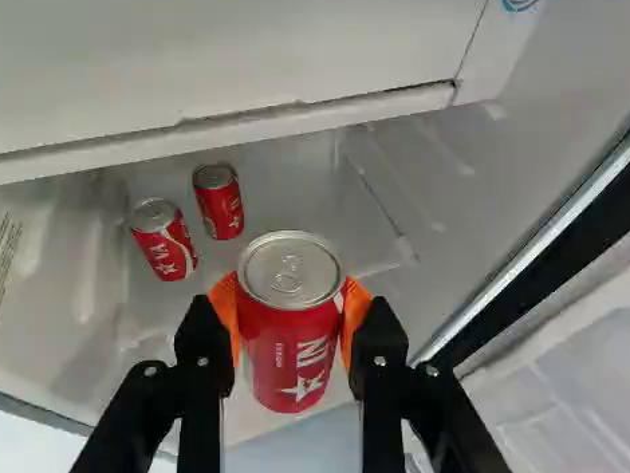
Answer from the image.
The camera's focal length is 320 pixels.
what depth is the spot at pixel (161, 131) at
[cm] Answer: I'd estimate 19.2 centimeters.
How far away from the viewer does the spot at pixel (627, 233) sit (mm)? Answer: Somewhere near 230 millimeters.
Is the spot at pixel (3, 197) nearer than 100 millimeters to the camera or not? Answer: No
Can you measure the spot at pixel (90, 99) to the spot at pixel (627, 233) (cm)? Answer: 34.7 centimeters or so.
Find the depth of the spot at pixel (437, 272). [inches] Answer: It's 17.0 inches away.
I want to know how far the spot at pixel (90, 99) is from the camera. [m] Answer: Around 0.159 meters.
